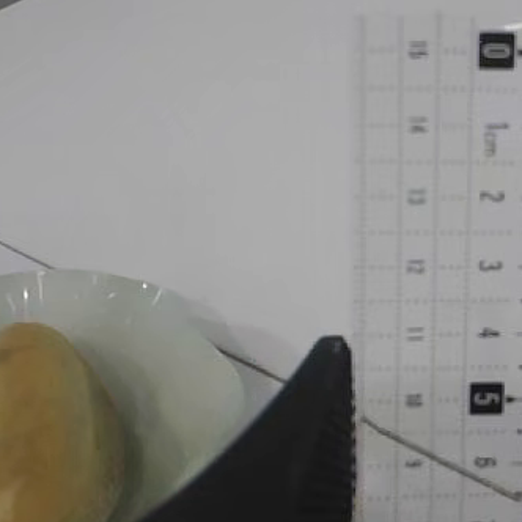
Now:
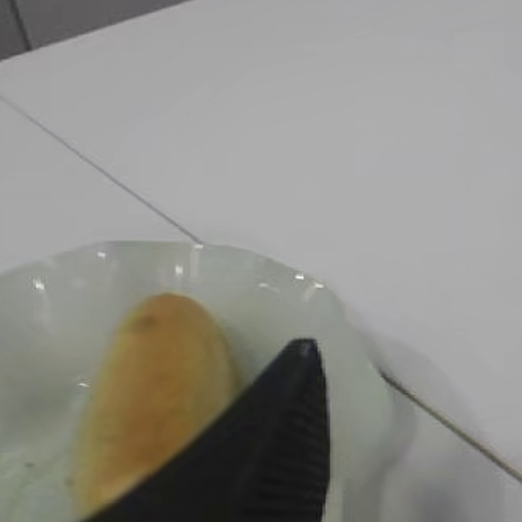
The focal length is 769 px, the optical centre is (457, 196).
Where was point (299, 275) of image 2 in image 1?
[144, 285]
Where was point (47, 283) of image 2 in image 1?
out of view
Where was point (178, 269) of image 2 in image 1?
[25, 298]
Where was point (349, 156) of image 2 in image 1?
[183, 157]
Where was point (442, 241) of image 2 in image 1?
[282, 226]
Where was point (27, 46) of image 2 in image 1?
out of view
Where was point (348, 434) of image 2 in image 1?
[208, 416]
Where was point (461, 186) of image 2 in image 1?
[295, 171]
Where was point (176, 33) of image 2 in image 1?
out of view
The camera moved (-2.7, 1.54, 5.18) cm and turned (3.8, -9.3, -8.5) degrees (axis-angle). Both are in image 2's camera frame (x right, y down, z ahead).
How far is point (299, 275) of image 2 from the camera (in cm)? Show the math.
Match in image 1: (144, 285)
Lens distortion: small
With the camera's turn undone = (144, 285) rotated by (-3.8, 9.3, 8.5) degrees = (267, 295)
Shift in x = 267 - 299 = -32 px
Pixels from centre = 267 - 457 = -190 px
Depth = (focal length * move right - pixels from centre * move ahead) / shift = (769 * (-2.7) - (-190) * 5.18) / (-32) = (-2076.3 - (-984.2)) / (-32) = -1092.1 / (-32) = 34.1 cm
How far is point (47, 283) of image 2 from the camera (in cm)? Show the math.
Match in image 1: out of view, so can't triangulate
Estimated depth ≈ 35.3 cm
